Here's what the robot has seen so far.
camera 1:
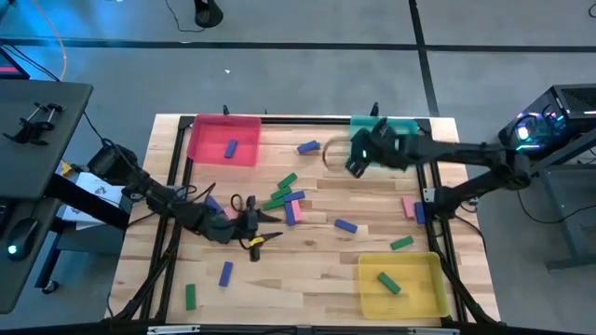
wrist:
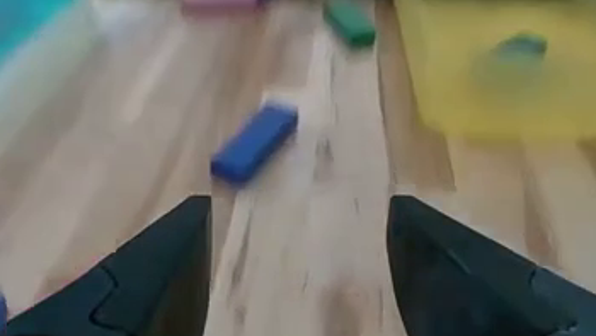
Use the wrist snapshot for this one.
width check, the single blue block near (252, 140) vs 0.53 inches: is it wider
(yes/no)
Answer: Yes
